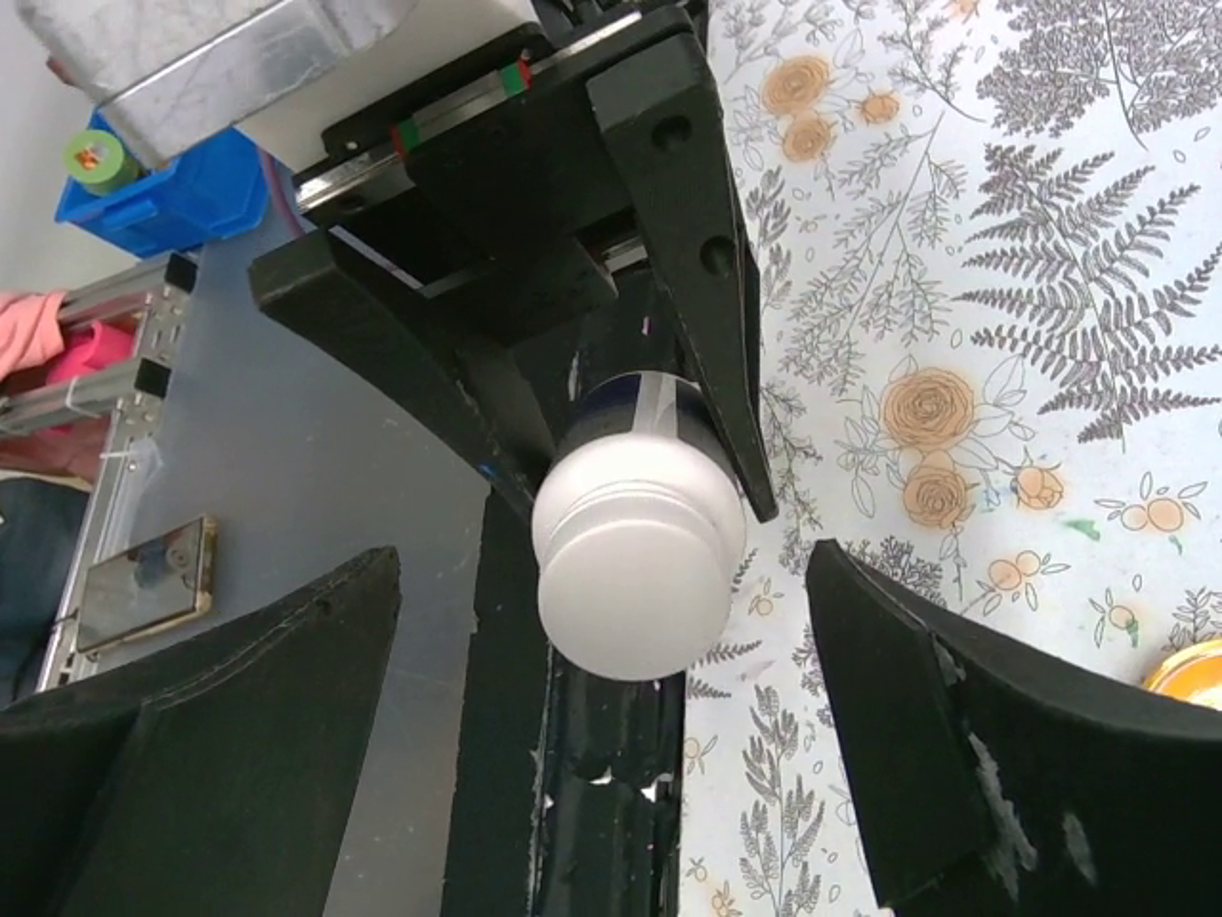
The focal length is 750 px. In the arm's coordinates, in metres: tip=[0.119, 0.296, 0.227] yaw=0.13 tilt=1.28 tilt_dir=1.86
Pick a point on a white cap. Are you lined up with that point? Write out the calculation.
White cap: pixel (638, 526)
Where the gripper would land if lowered vertically: (604, 563)
Offset right in the image ≈ 0.009 m
Offset up in the image ≈ 0.006 m
Image right, in the arm's axes = (cos(yaw), sin(yaw)) = (cos(0.13), sin(0.13)) = (0.992, 0.130)
Image up, in the arm's axes = (-sin(yaw), cos(yaw)) = (-0.130, 0.992)
Move = offset right × image right + offset up × image up = 0.009 × (0.992, 0.130) + 0.006 × (-0.130, 0.992) = (0.008, 0.007) m
Target = tip + move = (0.119, 0.296) + (0.008, 0.007) = (0.127, 0.303) m
Length of the move = √(0.008² + 0.007²) = 0.011 m
Lined up (within 0.02 m)? 0.011 < 0.02, so yes
